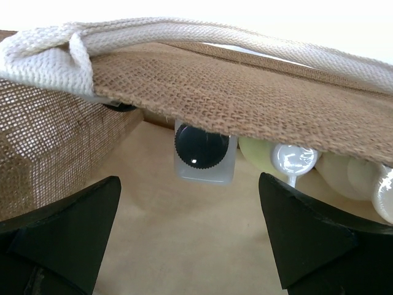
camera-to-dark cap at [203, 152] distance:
6.2in
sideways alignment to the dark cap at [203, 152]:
right by 0.3in
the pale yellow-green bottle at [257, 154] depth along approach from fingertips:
1.9in
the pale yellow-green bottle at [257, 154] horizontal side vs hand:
right
